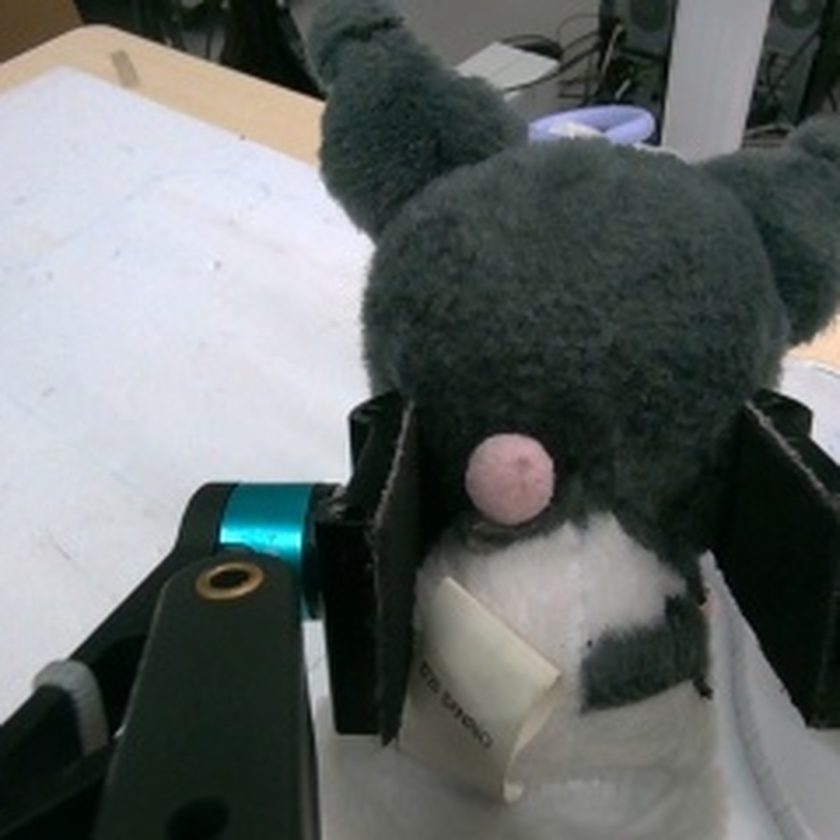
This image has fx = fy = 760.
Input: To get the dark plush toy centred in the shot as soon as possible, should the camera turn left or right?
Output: right
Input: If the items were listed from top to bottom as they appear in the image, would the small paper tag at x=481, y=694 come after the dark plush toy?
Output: yes
